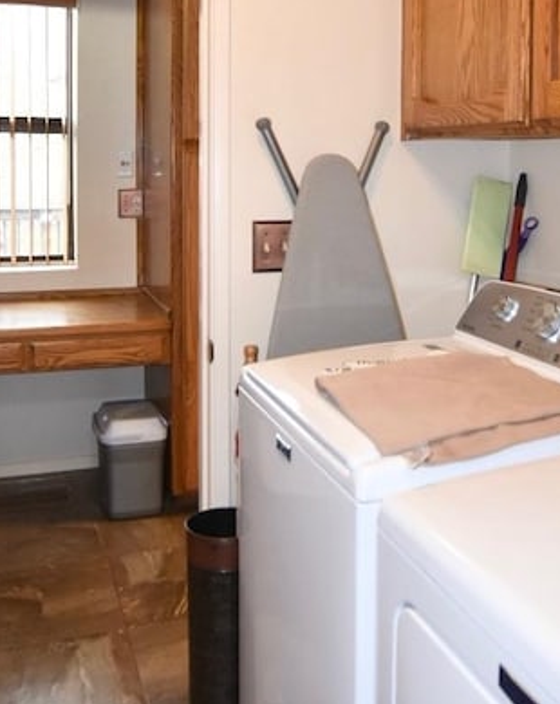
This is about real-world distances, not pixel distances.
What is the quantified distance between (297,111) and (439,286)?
55 cm

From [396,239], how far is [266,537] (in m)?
0.85

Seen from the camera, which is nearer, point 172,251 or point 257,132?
point 257,132

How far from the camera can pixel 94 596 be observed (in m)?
3.00

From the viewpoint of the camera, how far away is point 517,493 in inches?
46.4

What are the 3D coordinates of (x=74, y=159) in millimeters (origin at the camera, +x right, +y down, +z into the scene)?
(-875, -826, 3990)

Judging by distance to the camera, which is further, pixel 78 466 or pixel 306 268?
pixel 78 466

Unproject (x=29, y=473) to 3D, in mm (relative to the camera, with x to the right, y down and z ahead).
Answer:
(-1074, 521, 4074)

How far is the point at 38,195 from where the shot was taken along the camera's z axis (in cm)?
399

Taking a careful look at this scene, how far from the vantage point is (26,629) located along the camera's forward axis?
2.79 metres

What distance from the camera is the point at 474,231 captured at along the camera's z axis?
2243 mm

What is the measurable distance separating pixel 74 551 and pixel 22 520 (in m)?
0.40

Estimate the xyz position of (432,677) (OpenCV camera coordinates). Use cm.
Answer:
(18, 37, 108)

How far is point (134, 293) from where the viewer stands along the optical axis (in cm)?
410

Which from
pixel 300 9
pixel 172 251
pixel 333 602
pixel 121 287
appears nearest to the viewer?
pixel 333 602

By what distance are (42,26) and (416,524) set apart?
336 cm

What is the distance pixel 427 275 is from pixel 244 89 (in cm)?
63

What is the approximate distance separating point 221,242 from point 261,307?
18cm

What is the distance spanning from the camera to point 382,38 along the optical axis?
2141 mm

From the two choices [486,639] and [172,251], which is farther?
[172,251]

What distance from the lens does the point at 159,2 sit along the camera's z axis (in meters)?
3.61

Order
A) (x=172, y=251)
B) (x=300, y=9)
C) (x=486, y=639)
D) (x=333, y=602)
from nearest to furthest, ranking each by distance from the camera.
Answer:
(x=486, y=639) → (x=333, y=602) → (x=300, y=9) → (x=172, y=251)

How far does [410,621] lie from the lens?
1141 mm
